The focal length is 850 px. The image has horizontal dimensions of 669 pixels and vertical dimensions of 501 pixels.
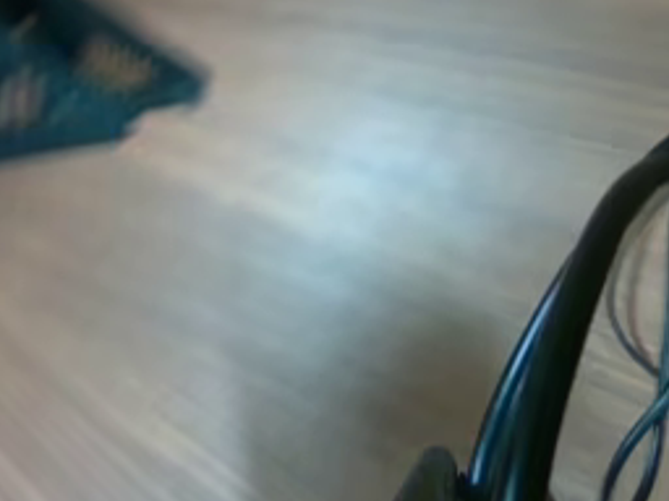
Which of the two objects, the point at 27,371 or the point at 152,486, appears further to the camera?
the point at 27,371

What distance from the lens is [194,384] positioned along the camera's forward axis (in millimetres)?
523

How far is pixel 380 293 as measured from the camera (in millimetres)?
483

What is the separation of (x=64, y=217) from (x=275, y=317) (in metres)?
0.21

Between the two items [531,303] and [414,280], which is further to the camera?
[414,280]

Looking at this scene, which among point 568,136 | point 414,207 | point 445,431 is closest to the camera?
point 445,431

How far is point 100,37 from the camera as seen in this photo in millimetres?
371

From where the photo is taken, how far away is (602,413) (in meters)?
0.40

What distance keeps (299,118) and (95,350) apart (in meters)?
0.20

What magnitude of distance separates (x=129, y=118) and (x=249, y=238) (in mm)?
268

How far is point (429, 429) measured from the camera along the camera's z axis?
0.44 m

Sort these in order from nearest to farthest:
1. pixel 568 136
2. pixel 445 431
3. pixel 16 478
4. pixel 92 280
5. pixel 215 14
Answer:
1. pixel 445 431
2. pixel 568 136
3. pixel 16 478
4. pixel 92 280
5. pixel 215 14

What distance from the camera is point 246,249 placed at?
0.55m

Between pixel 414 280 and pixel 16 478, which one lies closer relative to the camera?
pixel 414 280

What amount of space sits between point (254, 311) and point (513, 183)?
0.17 m

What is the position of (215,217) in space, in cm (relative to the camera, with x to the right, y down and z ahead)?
(-7.4, -2.2, 56.9)

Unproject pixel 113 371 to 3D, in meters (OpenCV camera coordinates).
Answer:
(-0.131, 0.073, 0.558)

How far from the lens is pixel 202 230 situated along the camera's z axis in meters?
0.57

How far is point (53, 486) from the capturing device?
0.55 metres

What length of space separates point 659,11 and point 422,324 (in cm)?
22.8

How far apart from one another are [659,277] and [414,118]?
18.7 centimetres

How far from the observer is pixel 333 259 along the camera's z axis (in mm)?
510

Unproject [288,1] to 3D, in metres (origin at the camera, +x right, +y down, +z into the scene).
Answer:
(-0.032, -0.183, 0.622)
